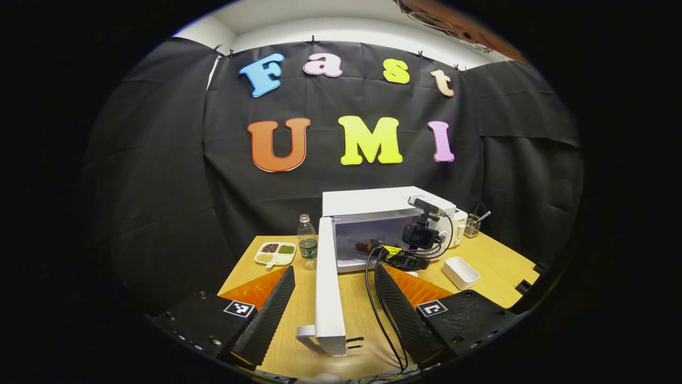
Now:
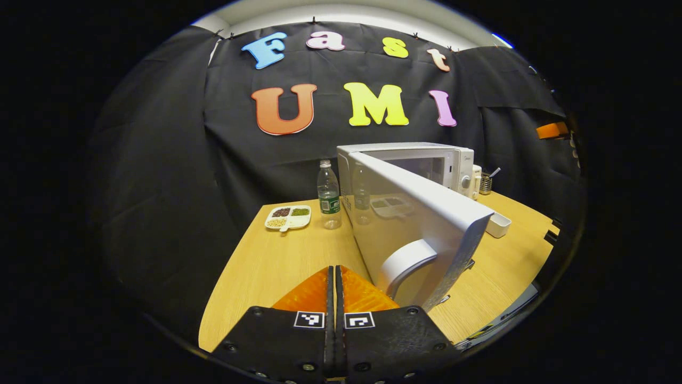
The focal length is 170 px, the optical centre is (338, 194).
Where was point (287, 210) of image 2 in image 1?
[276, 246]
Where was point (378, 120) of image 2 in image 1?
[370, 159]
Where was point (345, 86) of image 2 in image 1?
[339, 120]
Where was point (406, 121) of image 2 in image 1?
[400, 159]
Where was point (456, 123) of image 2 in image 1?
[454, 157]
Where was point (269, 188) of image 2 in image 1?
[263, 220]
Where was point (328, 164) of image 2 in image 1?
[307, 218]
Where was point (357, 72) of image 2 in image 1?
[353, 104]
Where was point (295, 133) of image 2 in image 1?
[288, 171]
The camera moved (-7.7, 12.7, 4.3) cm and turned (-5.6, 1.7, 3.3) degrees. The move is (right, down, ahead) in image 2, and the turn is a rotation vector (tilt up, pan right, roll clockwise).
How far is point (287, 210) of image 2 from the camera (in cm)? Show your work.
Match in image 1: (276, 246)
Lens distortion: too large to triangulate
Estimated depth ≈ 59.5 cm
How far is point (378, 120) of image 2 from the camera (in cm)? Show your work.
Match in image 1: (370, 159)
Lens distortion: too large to triangulate
Estimated depth ≈ 77.8 cm
